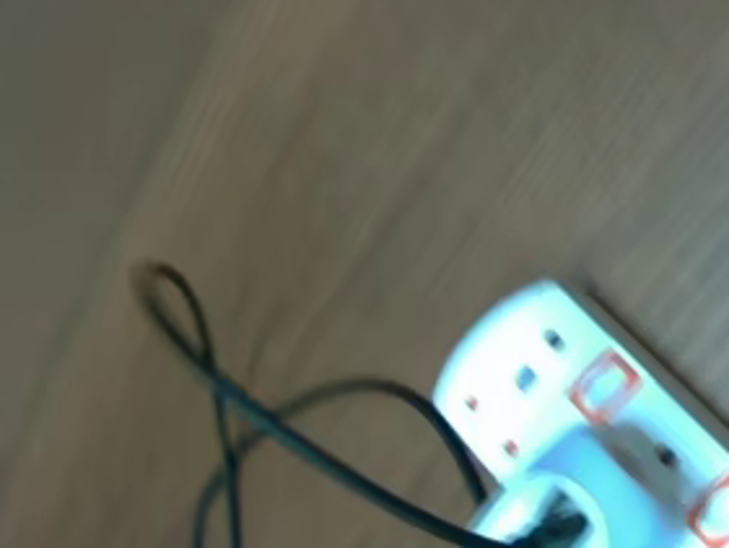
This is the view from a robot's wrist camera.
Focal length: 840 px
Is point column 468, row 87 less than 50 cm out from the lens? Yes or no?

yes

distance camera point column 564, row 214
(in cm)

Estimated at 31 cm.

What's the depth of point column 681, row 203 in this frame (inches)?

Around 11 in.

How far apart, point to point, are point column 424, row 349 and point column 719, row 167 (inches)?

My estimate is 6 in.

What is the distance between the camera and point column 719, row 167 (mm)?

269 mm or so.

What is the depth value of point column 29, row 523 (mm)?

The depth is 593 mm.

